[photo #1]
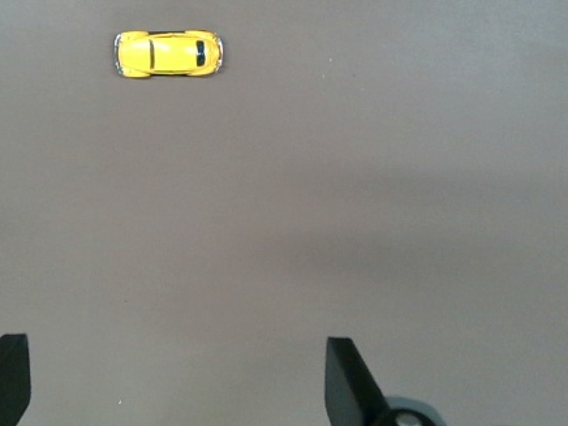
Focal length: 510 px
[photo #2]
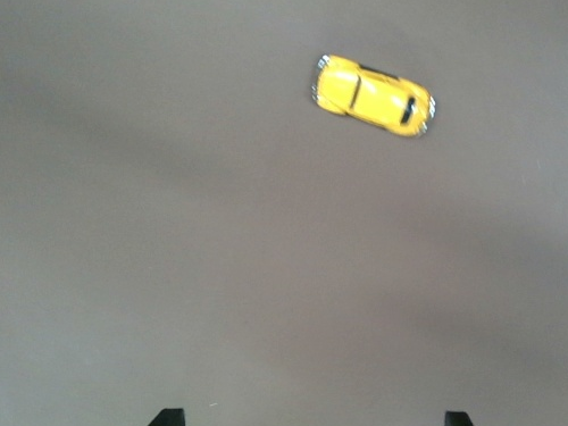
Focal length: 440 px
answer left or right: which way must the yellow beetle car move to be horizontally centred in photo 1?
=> Right
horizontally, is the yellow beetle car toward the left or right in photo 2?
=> Right
